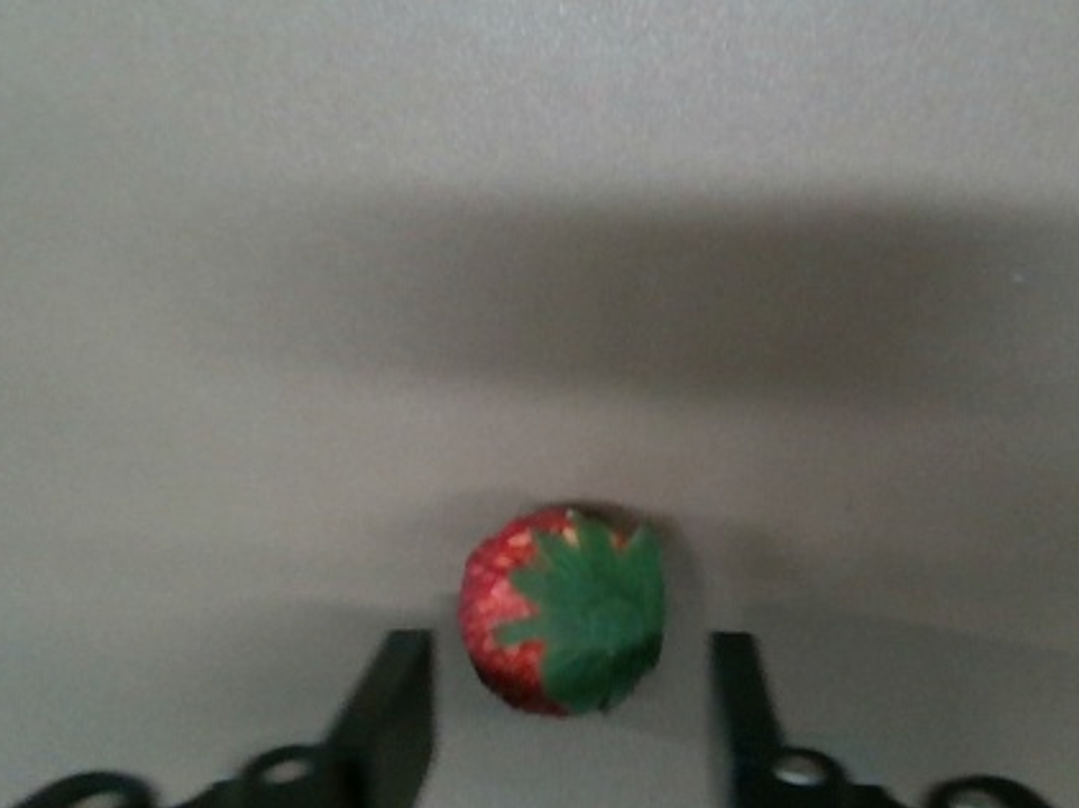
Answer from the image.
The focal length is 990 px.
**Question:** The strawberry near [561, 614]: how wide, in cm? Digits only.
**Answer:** 3.1

